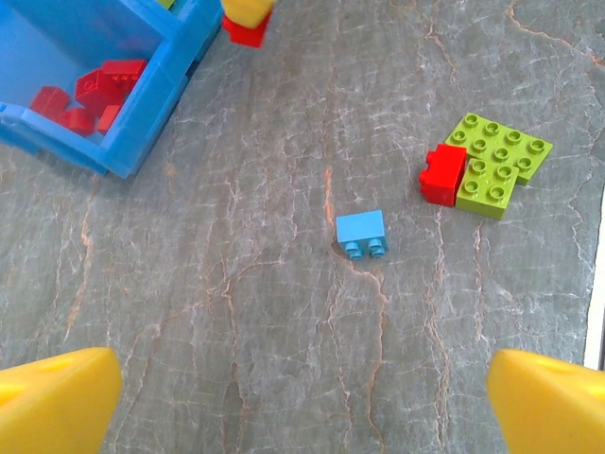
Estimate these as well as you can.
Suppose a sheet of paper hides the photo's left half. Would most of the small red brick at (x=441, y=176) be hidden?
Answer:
no
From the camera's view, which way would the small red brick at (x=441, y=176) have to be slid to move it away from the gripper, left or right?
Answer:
right
